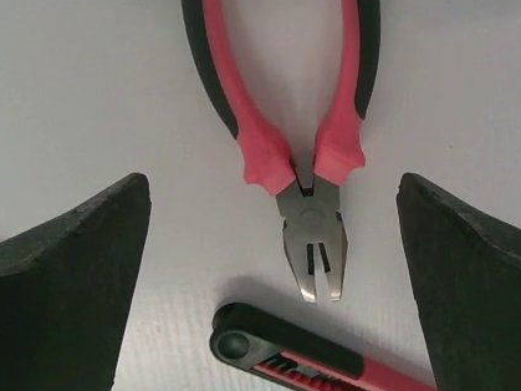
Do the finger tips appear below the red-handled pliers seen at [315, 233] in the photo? No.
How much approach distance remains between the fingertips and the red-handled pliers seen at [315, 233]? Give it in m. 0.01 meters.
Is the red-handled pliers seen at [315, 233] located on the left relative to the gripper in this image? No.
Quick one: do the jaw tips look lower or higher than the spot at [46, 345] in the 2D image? Higher.
